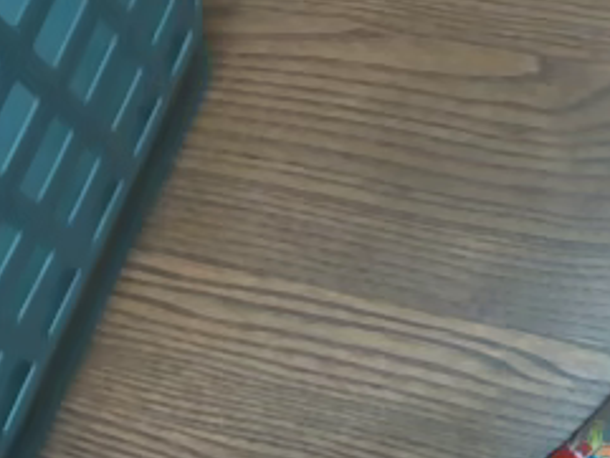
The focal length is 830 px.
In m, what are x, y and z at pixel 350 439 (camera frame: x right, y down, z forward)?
(0.018, 0.081, 0.319)

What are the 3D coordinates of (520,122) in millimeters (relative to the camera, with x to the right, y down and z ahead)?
(92, -46, 344)

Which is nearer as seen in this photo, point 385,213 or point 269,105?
point 385,213

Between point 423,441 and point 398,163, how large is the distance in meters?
0.118

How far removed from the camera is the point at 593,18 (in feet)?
1.152

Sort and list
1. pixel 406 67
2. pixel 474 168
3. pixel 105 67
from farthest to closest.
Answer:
pixel 406 67
pixel 474 168
pixel 105 67

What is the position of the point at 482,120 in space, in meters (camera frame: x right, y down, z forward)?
(0.077, -0.047, 0.349)

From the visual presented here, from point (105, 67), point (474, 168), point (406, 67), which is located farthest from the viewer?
point (406, 67)

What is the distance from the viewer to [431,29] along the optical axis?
372 millimetres

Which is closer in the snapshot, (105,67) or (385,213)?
(105,67)

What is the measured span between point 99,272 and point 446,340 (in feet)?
0.467

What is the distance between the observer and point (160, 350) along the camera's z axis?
35.4 centimetres

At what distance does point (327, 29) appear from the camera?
386 millimetres

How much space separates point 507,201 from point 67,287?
170 mm

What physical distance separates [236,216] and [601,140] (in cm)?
15.9

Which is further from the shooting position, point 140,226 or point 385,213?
point 140,226

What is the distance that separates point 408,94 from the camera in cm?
36.3

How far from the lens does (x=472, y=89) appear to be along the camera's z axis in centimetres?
35.5

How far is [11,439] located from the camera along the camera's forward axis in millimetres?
314

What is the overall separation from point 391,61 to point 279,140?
61mm

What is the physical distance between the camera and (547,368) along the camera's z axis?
1.001 feet

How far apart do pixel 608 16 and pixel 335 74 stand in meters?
0.125

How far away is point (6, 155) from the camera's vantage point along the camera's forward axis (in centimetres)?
26.2
